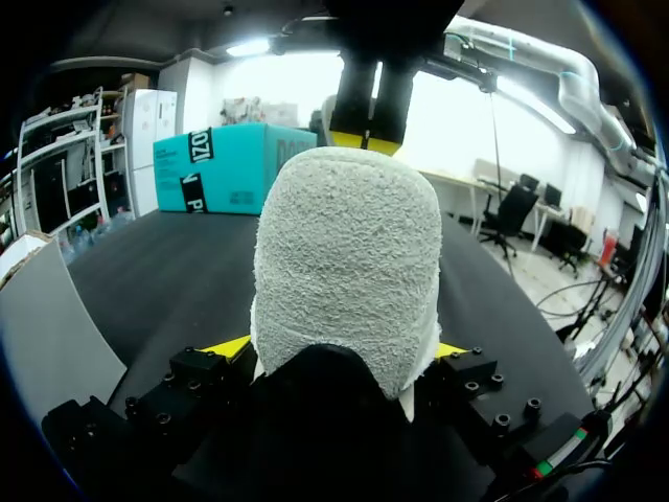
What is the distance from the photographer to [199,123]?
8.366 ft

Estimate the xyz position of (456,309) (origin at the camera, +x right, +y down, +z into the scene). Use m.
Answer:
(0.114, 0.049, 0.182)

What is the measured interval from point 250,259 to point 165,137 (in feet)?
11.001

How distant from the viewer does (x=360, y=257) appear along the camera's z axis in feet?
0.190

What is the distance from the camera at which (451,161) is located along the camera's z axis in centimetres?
268.2

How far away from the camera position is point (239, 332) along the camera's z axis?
0.465 ft

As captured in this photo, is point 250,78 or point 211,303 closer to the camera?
point 211,303

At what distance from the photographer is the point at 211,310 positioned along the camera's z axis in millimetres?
156

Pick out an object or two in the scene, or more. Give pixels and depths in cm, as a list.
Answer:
- off-white knit sneaker (345,251): 5.8 cm

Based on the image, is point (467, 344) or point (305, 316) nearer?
point (305, 316)

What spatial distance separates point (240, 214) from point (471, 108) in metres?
3.625

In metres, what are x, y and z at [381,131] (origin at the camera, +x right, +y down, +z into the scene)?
(0.026, -0.072, 0.110)

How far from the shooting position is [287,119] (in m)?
2.414

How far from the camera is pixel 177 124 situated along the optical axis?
2.193 metres

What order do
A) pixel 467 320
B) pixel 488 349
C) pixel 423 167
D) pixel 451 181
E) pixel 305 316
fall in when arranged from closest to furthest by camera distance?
pixel 305 316
pixel 488 349
pixel 467 320
pixel 451 181
pixel 423 167

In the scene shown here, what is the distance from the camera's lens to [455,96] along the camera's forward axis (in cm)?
223.3

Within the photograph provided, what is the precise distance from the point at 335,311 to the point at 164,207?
19.39 inches

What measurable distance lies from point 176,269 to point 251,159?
0.207m
